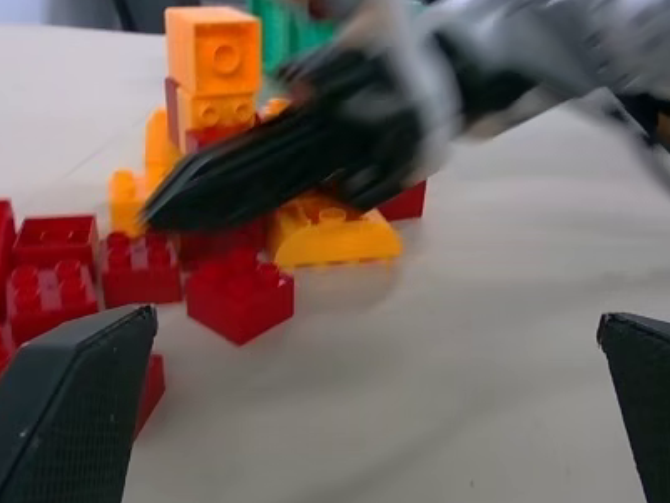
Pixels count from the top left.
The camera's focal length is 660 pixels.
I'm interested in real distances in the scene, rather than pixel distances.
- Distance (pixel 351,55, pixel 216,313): 0.109 m
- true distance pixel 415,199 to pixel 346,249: 0.070 m
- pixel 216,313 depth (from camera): 0.249 m
